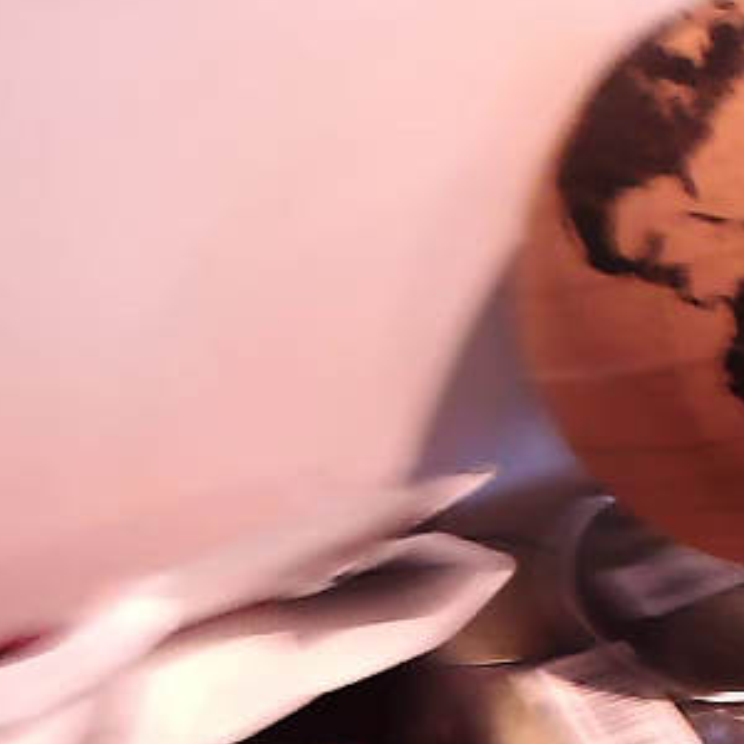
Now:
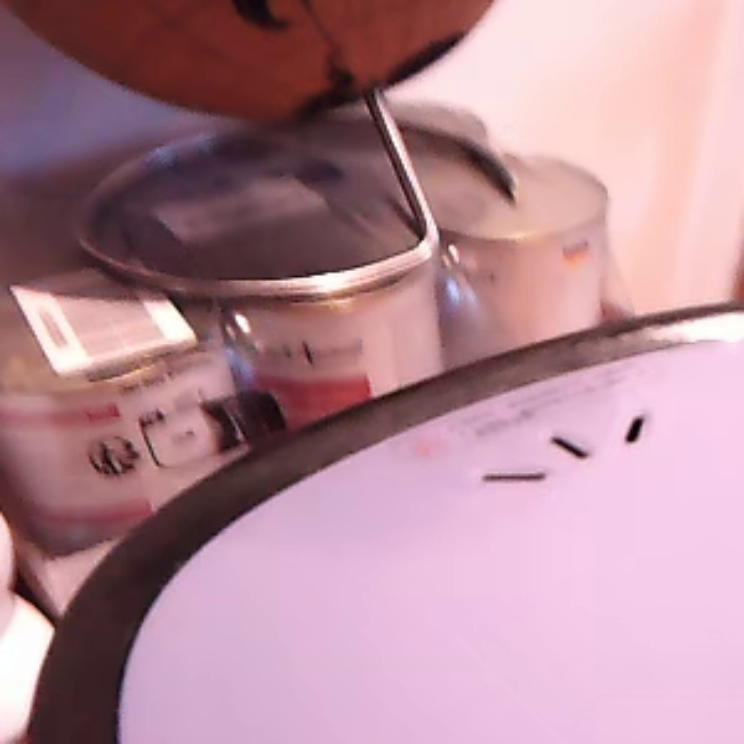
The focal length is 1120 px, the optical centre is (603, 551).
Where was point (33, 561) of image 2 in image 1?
out of view
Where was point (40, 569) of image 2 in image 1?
out of view
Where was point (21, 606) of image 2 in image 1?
out of view
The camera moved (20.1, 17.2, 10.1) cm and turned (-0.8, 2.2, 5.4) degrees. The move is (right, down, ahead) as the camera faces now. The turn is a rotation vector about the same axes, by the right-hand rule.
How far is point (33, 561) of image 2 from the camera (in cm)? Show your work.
In image 1: out of view, so can't triangulate
Depth by eye ~ 46.2 cm
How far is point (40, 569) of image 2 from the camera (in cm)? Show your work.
In image 1: out of view, so can't triangulate
Depth by eye ~ 46.0 cm
